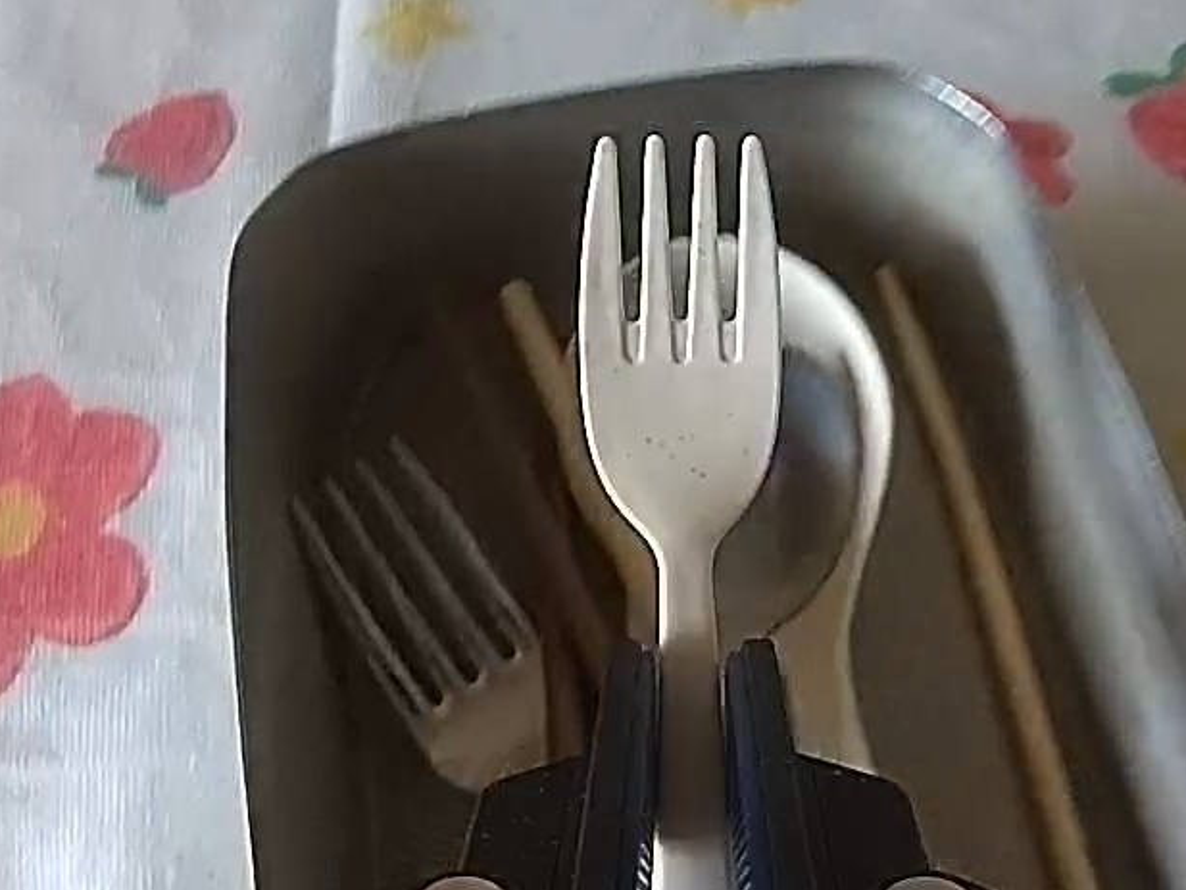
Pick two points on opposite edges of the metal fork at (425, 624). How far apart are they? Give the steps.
True size ≈ 2.5 cm
Edge pixels: (365, 660), (501, 579)
Size in the image = √((501 − 365)² + (660 − 579)²) = 158 px
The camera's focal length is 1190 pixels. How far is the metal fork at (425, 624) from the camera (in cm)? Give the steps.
Distance from the camera = focal length × true size ÷ size in the image = 1190 × 2.5 ÷ 158 = 18.8 cm
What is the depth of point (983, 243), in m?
0.189
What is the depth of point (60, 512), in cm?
20.5
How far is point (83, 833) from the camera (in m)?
0.172
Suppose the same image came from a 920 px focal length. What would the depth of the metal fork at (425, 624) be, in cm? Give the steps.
Distance from the camera = focal length × true size ÷ size in the image = 920 × 2.5 ÷ 158 = 14.6 cm
